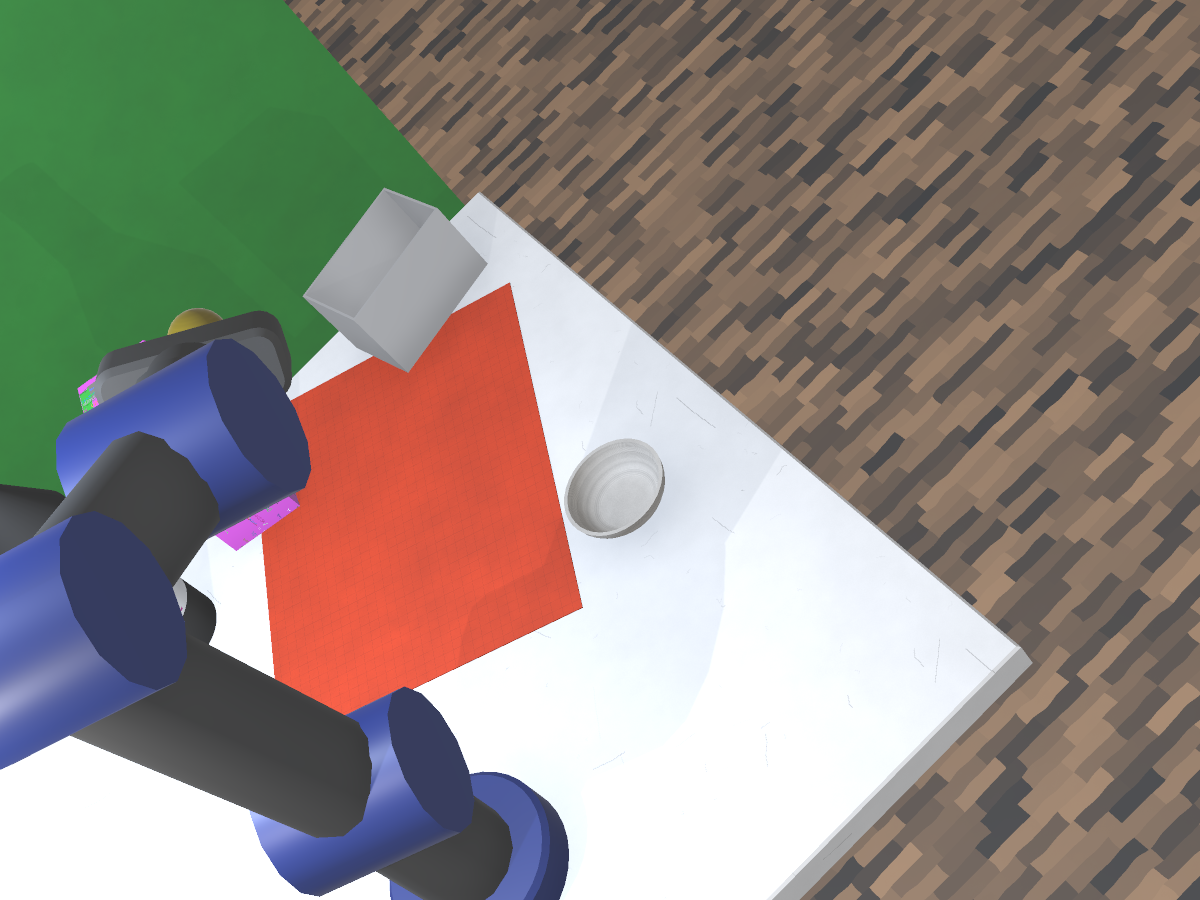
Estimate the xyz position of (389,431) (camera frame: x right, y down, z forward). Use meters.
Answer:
(-0.181, -0.016, 1.608)

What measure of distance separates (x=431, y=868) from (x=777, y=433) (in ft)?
3.519

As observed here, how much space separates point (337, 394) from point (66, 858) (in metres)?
0.454

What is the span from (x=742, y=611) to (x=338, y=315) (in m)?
0.476

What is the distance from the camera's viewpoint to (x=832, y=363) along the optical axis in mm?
2221

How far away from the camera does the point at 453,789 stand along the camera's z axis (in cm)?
120.2

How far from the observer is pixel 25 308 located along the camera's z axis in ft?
6.274

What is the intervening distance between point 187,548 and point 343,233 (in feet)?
3.571

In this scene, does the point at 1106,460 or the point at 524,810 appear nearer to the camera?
the point at 524,810

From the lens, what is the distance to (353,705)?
1468 mm

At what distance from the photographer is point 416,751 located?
1178 millimetres

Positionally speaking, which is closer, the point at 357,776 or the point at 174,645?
the point at 174,645

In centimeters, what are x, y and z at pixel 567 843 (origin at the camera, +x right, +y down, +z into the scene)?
(-2.3, 27.4, 130.2)

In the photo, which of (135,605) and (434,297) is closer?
(135,605)

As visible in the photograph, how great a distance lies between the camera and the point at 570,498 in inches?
56.64

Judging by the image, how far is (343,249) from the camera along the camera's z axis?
163.5cm

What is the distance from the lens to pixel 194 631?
156.9 centimetres
